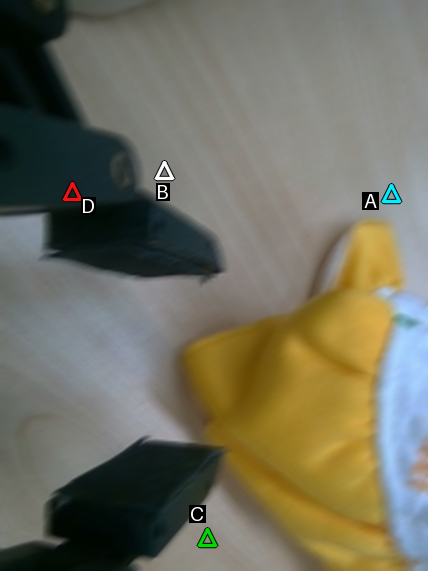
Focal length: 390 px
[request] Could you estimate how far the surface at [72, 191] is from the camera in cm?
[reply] about 5.7cm
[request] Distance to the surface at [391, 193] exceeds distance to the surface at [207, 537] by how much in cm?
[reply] about 7.0cm
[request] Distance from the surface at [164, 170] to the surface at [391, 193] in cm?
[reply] about 13.3cm
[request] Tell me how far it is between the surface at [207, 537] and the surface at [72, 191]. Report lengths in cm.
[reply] about 14.4cm
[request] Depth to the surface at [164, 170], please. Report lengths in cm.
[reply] about 14.6cm
